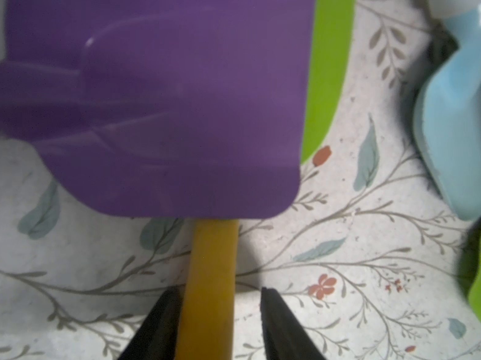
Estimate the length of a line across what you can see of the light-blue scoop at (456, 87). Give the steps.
Real size: about 8.0 cm
Edges: (453, 211), (458, 15)
Apparent size = sqrt((458 - 453)^2 + (211 - 15)^2) = 196 px
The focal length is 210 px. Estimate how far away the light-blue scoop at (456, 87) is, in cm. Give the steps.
Distance from the camera = focal length * real size / apparent size = 210 * 8.0 / 196 = 8.6 cm
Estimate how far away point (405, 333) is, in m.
0.125
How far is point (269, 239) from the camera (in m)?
0.093
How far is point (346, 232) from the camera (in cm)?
9.9
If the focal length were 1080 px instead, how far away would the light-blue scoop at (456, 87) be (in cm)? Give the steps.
Distance from the camera = focal length * real size / apparent size = 1080 * 8.0 / 196 = 44.1 cm
